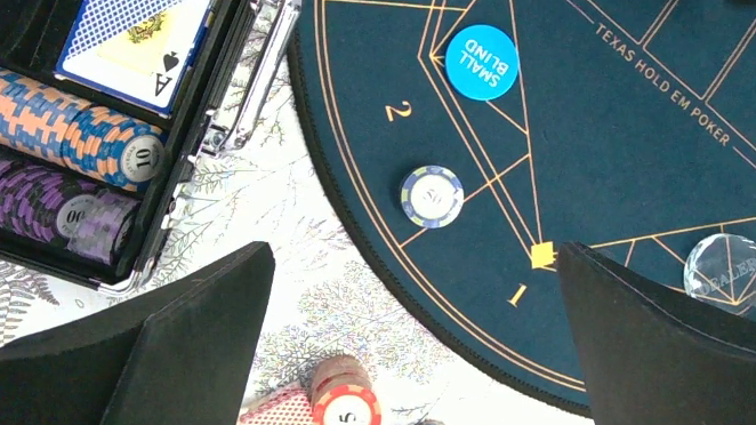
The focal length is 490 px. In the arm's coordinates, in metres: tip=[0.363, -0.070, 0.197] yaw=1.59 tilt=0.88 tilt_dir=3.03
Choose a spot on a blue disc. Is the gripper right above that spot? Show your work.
Blue disc: at (481, 53)
Going straight down, the gripper lands at: (380, 212)
Error right in the picture ≈ 0.066 m
Error up in the picture ≈ 0.107 m
Picture right, in the arm's axes = (cos(yaw), sin(yaw)) = (cos(1.59), sin(1.59)) = (-0.019, 1.000)
Picture up, in the arm's axes = (-sin(yaw), cos(yaw)) = (-1.000, -0.019)
Move = error right * picture right + error up * picture up = 0.066 * (-0.019, 1.000) + 0.107 * (-1.000, -0.019) = (-0.108, 0.064) m
New position = tip + move = (0.363, -0.070) + (-0.108, 0.064) = (0.255, -0.006) m
Distance to move = sqrt((-0.108)^2 + 0.064^2) = 0.126 m
Lined up (within 0.02 m)? 0.126 >= 0.02, so no
